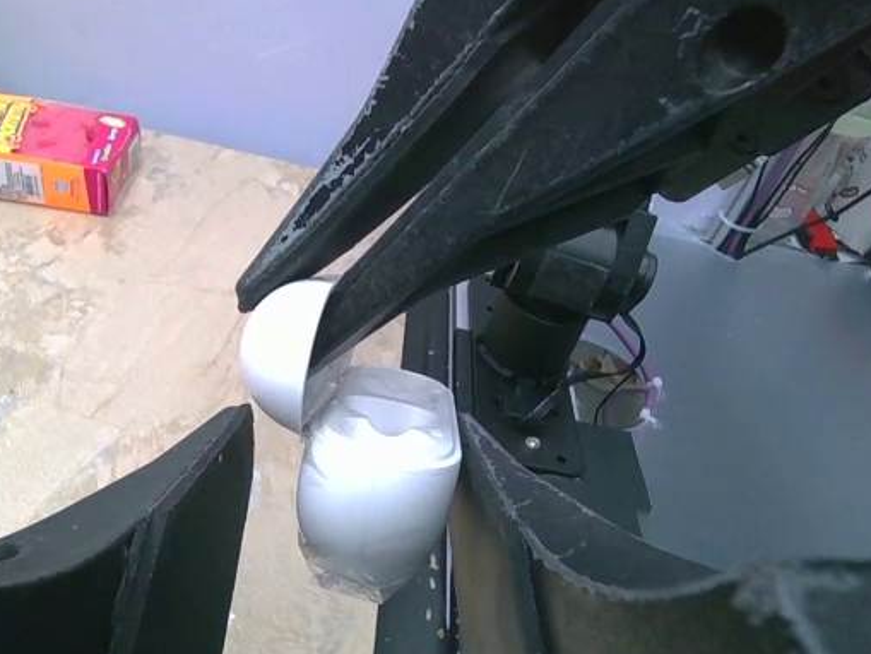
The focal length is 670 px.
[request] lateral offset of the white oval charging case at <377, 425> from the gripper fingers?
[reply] Right 0.3 inches.
